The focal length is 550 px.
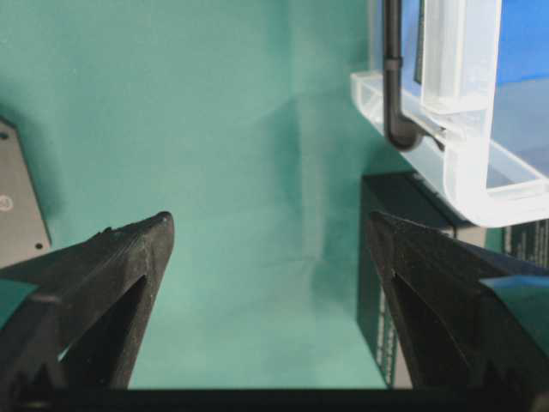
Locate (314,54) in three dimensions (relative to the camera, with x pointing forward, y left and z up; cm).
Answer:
(36.8, -3.3, 9.9)

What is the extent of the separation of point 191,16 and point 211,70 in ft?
0.118

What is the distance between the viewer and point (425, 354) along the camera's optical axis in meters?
0.127

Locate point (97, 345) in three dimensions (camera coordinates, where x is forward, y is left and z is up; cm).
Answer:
(13.1, 4.0, -3.4)

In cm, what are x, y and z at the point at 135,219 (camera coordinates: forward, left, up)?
(39.7, 9.5, -1.3)

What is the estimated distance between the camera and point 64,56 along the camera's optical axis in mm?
339

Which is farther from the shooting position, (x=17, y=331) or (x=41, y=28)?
(x=41, y=28)

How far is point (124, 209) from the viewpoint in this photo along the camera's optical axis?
392 millimetres

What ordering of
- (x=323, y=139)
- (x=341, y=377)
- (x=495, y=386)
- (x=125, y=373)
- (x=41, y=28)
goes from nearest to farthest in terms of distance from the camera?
(x=495, y=386) < (x=125, y=373) < (x=41, y=28) < (x=323, y=139) < (x=341, y=377)

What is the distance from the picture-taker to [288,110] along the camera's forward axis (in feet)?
1.253

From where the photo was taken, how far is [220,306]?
444 millimetres

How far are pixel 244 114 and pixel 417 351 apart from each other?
27.2 cm

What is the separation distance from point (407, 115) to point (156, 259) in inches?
7.11

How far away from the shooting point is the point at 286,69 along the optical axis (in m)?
0.369

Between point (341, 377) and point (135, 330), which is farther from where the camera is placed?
point (341, 377)

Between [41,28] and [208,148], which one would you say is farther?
[208,148]

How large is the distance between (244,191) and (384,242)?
0.262 m

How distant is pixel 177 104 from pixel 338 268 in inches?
7.40

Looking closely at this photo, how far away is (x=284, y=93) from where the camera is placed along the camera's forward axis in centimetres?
37.6

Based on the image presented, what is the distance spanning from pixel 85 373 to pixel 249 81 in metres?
0.272

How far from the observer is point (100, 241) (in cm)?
13.0

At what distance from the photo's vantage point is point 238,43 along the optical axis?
35.5cm

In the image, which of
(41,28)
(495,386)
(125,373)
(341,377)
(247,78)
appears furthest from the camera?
(341,377)
